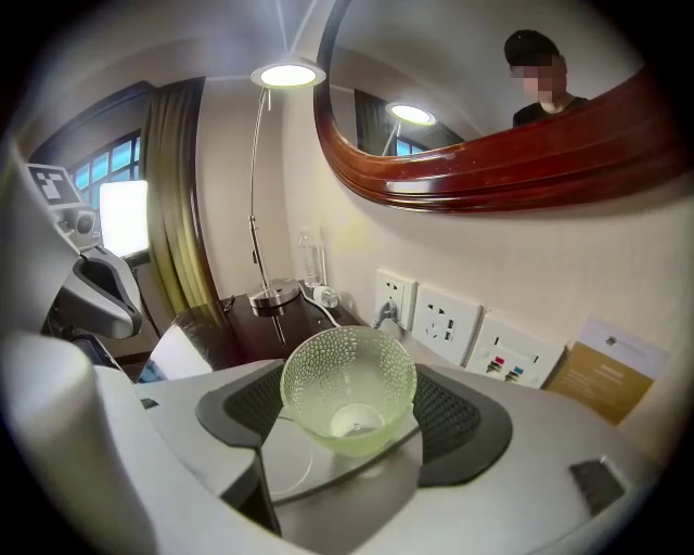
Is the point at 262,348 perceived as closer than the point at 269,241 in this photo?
Yes

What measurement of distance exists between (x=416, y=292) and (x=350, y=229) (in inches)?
8.53

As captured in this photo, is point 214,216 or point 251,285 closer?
point 214,216

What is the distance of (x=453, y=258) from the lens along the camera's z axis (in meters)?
0.170

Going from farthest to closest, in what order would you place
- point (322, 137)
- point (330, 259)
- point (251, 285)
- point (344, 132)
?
point (251, 285) → point (330, 259) → point (322, 137) → point (344, 132)

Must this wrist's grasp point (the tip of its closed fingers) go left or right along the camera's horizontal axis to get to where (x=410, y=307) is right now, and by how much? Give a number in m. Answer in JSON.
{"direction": "right", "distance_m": 0.100}

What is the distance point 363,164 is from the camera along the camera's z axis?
239mm

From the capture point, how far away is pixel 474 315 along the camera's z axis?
15.3 cm

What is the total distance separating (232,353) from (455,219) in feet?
1.469

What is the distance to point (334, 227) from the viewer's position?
17.39 inches

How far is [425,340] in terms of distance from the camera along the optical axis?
8.69 inches

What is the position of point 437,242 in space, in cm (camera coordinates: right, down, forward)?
(10.9, -4.7, 18.5)

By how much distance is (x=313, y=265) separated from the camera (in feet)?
1.908

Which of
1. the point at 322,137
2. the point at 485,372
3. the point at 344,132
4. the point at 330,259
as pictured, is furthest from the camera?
the point at 330,259

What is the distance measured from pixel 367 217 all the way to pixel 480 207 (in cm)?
21.4

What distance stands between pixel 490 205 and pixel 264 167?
1.276 m

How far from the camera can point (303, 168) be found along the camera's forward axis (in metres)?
0.601

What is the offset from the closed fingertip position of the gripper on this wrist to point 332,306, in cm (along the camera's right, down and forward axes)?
(-4.0, 1.8, 32.9)

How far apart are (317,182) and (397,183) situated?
411 millimetres

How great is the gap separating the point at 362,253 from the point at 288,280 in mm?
371

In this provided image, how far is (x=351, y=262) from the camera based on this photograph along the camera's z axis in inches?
15.44

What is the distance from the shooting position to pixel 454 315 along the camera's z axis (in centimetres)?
17.5

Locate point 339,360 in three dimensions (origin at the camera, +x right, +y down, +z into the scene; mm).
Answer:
(-6, 52, 99)

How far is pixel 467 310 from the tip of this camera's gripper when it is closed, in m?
0.152

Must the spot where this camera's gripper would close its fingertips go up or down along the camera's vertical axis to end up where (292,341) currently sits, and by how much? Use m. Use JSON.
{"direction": "down", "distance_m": 0.079}

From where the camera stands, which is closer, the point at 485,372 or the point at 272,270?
the point at 485,372

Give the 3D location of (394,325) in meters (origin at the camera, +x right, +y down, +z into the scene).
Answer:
(0.082, 0.084, 0.289)
